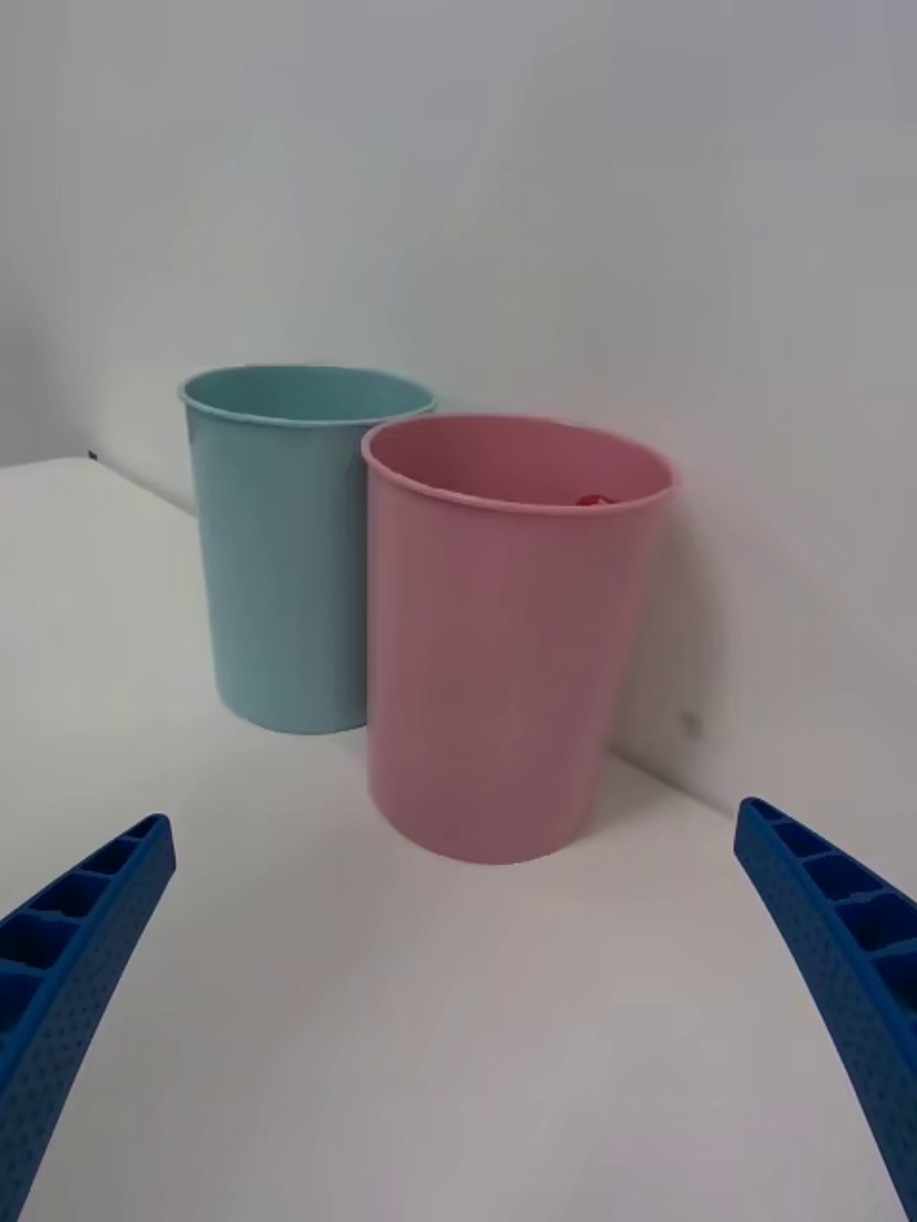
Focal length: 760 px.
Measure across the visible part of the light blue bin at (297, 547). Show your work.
Actual size: about 26.6 cm
Edges: (307, 367), (307, 734)
Size in the image = 734 - 367 = 367 px
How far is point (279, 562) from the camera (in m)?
0.46
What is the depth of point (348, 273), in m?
0.56
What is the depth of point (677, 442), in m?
0.43
